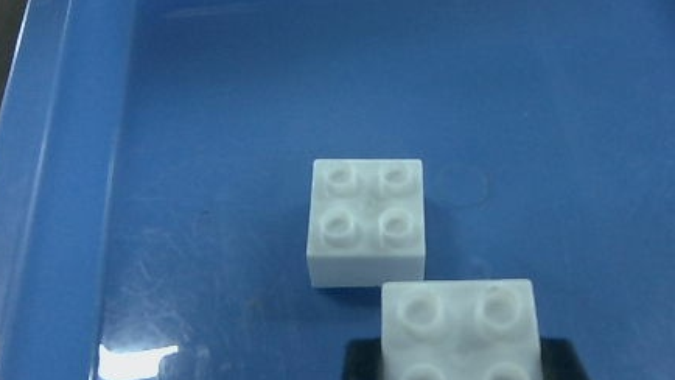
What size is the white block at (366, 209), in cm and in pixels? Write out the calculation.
Actual size ≈ 3.5 cm
Edges: (366, 161), (366, 285)
Size in pixels = 285 - 161 = 124 px
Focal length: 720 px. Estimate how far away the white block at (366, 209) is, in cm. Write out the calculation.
Depth = focal length × actual size / size in pixels = 720 × 3.5 / 124 = 20.3 cm
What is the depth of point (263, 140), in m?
0.24
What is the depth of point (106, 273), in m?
0.21
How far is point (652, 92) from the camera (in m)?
0.26
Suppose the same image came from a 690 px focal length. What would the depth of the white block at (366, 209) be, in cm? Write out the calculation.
Depth = focal length × actual size / size in pixels = 690 × 3.5 / 124 = 19.5 cm
